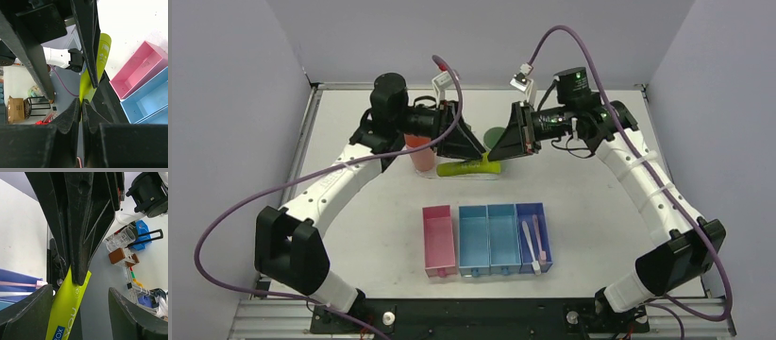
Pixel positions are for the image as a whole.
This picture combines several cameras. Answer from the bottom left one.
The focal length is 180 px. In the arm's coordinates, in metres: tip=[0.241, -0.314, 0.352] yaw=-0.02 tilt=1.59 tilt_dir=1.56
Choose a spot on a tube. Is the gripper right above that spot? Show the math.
Tube: at (63, 331)
Going straight down, the gripper lands at: (73, 293)
Offset right in the image ≈ 0.005 m (measured in the arm's xy plane; from this camera angle, the point appears left of the landing spot)
Offset up in the image ≈ -0.027 m
Image right, in the arm's axes = (cos(yaw), sin(yaw)) = (cos(-0.02), sin(-0.02)) = (1.000, -0.020)
Image up, in the arm's axes = (-sin(yaw), cos(yaw)) = (0.020, 1.000)
Move = offset right × image right + offset up × image up = 0.005 × (1.000, -0.020) + (-0.027) × (0.020, 1.000) = (0.004, -0.027) m
New position = tip + move = (0.241, -0.314) + (0.004, -0.027) = (0.245, -0.341) m
Distance to move = √(0.004² + (-0.027)²) = 0.027 m
Lined up (within 0.02 m)? 0.027 ≥ 0.02, so no
